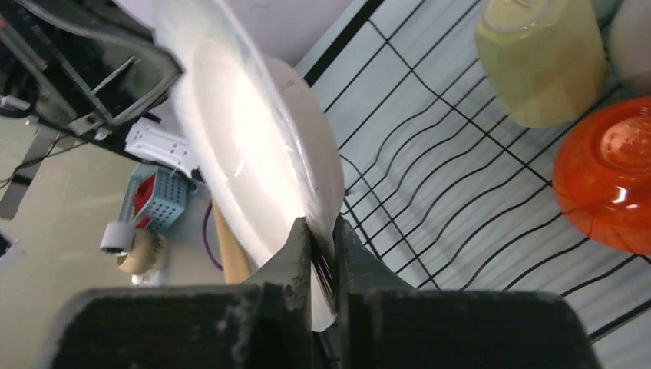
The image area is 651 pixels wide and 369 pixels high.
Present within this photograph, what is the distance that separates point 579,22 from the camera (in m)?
0.218

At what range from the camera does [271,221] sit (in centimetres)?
23.0

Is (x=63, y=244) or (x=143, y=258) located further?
(x=63, y=244)

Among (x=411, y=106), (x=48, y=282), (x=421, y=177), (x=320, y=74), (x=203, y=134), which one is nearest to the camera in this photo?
(x=203, y=134)

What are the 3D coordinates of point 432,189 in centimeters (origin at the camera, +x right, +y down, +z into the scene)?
(11.8, 0.5, 37.3)

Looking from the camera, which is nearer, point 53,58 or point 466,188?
point 53,58

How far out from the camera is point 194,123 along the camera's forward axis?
0.731 feet

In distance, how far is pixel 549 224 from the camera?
28.3cm

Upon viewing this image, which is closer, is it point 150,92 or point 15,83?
point 150,92

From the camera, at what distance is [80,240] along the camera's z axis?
1.413 m

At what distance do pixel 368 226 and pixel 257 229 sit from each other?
20.4 cm

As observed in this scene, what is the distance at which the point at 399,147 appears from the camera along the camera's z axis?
42.6 cm

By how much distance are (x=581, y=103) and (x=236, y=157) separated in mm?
278

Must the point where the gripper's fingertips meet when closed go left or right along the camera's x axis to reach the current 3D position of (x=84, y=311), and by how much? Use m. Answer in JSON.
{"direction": "left", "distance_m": 0.024}

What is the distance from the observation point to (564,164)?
238 millimetres

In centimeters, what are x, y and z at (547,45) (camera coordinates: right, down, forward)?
(14.9, -9.5, 22.2)

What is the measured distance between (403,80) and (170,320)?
0.479m

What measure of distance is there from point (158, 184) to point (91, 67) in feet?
1.957

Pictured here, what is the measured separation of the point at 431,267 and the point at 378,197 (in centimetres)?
11.3

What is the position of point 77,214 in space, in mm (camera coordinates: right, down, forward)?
(-1091, 126, 1420)

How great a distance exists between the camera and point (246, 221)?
0.241 metres

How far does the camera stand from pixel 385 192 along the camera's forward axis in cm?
41.5

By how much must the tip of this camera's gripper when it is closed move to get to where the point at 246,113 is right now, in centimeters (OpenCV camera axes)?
(-5.0, -6.3, 5.7)

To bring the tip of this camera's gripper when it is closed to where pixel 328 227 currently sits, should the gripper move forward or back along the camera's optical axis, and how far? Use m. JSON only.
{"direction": "back", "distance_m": 0.033}

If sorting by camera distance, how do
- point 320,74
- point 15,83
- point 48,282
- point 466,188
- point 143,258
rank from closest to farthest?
point 15,83 → point 466,188 → point 320,74 → point 143,258 → point 48,282

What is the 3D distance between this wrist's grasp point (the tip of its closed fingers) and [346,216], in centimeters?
29.5

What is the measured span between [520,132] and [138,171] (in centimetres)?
103.3
